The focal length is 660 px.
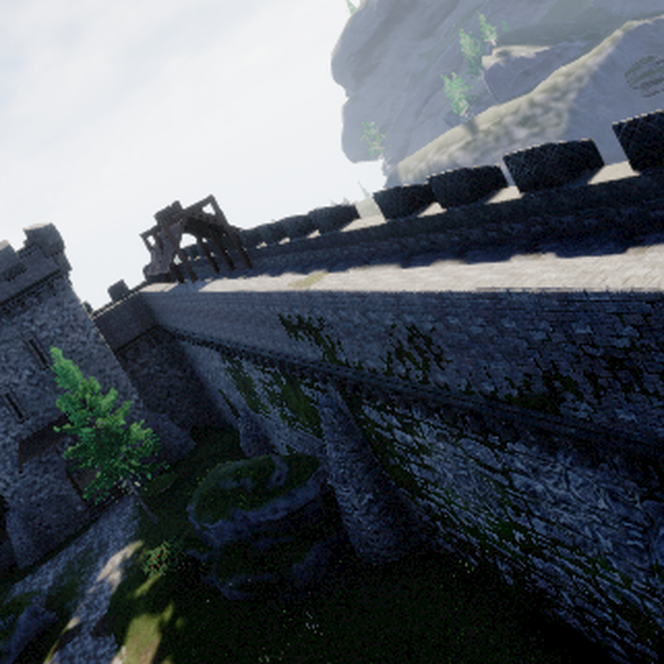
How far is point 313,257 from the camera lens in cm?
2683

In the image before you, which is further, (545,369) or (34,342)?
(34,342)

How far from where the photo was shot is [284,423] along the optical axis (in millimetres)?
31405

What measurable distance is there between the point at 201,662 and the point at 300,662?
426 cm

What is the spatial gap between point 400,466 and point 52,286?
26415 millimetres

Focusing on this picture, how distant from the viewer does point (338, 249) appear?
2458 cm

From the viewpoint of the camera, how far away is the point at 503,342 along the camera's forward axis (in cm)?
1197

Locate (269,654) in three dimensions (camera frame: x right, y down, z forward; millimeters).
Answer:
(-2210, 10369, 22446)

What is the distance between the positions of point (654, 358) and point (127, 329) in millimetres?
38317

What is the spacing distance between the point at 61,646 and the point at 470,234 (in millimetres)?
24496

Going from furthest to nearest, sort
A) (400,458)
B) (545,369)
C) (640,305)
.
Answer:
(400,458) → (545,369) → (640,305)

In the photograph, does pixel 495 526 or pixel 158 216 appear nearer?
pixel 495 526

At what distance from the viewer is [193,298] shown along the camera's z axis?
30164 mm

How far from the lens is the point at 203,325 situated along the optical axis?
104 feet

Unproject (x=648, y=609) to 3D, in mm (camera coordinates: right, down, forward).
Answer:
(5990, 5308, 14545)

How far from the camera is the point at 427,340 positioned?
46.4 ft

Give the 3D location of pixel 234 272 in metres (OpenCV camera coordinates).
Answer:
(-5.54, -3.39, 35.98)

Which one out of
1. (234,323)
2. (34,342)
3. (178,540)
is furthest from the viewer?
(34,342)

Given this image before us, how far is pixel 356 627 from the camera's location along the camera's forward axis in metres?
21.8

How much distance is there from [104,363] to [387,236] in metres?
25.5

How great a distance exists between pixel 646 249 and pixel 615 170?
2.13 meters

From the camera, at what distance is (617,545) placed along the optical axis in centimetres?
1403

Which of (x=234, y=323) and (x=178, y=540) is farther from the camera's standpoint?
(x=178, y=540)
